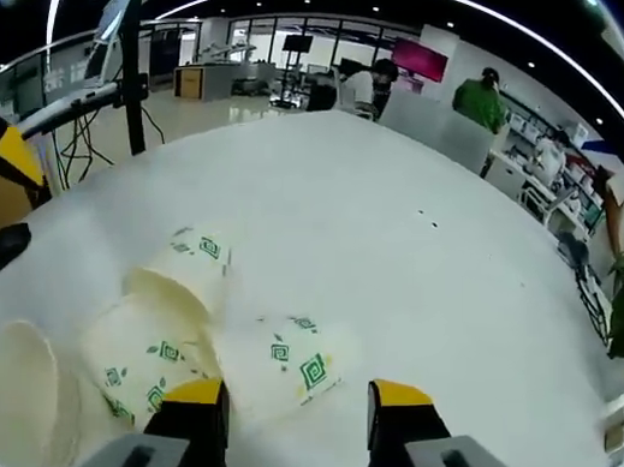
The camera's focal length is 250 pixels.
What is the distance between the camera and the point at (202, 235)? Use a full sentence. The camera sees the point at (202, 235) at a depth of 0.178 meters.
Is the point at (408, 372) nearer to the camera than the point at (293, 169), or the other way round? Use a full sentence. Of the point at (293, 169) and the point at (408, 372), the lower depth value goes to the point at (408, 372).
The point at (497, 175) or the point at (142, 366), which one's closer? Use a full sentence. Out of the point at (142, 366) and the point at (497, 175), closest to the camera is the point at (142, 366).
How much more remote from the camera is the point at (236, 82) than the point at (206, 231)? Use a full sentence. Measured from the camera, the point at (236, 82) sits behind the point at (206, 231) by 3.764 meters.
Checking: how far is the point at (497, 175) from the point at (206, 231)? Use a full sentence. The point at (497, 175) and the point at (206, 231) are 2.648 meters apart.
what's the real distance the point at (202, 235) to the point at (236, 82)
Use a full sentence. The point at (202, 235) and the point at (236, 82) are 4.908 meters apart.
